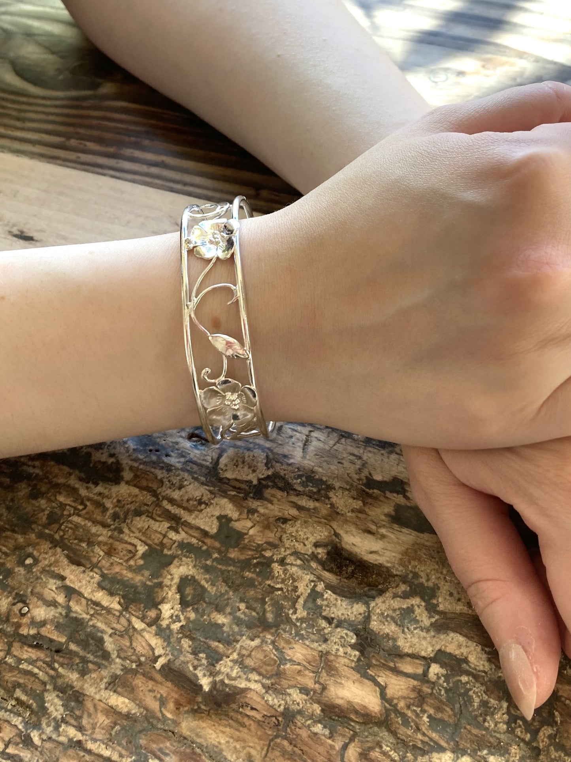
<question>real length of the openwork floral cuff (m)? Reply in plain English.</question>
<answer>It's about 0.056 m long.</answer>
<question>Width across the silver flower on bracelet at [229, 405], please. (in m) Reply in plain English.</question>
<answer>Around 0.014 m across.</answer>
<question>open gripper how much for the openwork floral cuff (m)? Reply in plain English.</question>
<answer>0.015 m wide.</answer>
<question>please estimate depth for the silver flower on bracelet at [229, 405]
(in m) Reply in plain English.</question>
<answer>Roughly 0.214 m from the viewpoint.</answer>
